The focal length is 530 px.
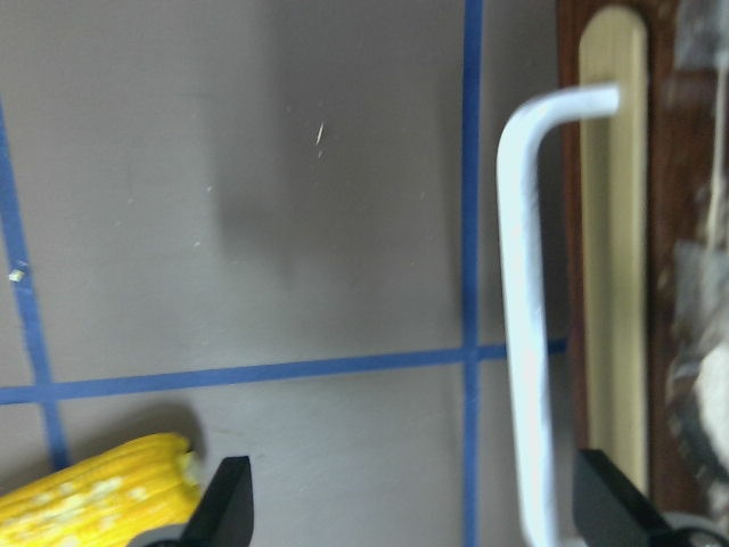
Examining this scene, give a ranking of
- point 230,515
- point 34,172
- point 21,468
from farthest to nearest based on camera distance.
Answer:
point 21,468 → point 34,172 → point 230,515

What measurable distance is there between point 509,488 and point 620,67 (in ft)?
0.93

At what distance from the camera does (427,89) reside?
0.28 meters

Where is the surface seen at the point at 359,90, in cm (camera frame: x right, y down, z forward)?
(-0.4, -9.7, 27.8)

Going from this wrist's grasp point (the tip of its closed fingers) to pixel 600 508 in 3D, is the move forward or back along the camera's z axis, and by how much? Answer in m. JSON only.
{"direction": "back", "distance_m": 0.032}

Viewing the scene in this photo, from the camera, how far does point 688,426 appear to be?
0.534ft

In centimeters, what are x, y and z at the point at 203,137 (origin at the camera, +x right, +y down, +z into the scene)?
(-8.4, -7.1, 27.0)

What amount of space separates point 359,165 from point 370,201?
0.066 ft

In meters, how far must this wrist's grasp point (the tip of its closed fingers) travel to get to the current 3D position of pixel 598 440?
0.09

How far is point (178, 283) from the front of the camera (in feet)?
0.94

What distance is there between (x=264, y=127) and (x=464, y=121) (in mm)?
108

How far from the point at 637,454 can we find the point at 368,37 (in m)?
0.23

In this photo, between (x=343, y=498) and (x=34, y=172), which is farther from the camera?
(x=343, y=498)

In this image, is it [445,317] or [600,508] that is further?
[445,317]

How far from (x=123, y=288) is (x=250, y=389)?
8.9cm

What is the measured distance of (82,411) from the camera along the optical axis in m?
0.29

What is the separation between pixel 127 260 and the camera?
0.914 feet

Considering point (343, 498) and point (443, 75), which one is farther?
point (343, 498)

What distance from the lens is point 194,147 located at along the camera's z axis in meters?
0.27

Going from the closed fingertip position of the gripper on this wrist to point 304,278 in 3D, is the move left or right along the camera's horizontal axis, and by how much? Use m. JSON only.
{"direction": "left", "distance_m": 0.048}

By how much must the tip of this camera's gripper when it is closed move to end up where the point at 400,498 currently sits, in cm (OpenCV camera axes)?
(0.9, 8.6, 18.0)

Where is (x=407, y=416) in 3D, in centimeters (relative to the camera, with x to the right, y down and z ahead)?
(2.5, 8.7, 32.7)

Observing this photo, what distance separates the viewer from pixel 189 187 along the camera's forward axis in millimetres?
275

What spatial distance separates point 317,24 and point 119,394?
226 millimetres

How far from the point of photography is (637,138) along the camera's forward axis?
0.16 metres

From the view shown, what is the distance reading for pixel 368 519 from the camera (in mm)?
340

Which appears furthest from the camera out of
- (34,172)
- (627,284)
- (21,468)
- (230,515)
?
(21,468)
